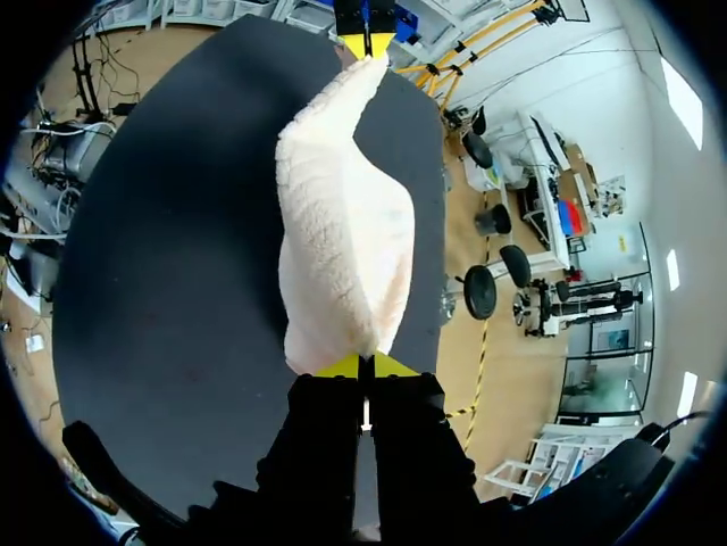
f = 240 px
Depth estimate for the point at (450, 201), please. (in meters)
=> 1.732 m
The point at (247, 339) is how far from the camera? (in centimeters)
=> 27.5 cm
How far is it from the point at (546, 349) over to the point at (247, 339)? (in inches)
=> 144.9 in
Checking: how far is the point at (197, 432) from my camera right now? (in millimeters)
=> 204 mm
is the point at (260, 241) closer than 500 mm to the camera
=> yes
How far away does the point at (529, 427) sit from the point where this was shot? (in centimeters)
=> 216.6 cm
